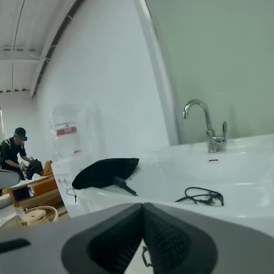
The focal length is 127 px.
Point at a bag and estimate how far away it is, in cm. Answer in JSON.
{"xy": [107, 172], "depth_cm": 51.0}
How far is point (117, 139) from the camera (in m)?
1.07
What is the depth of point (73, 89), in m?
1.44
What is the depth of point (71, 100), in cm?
152.6
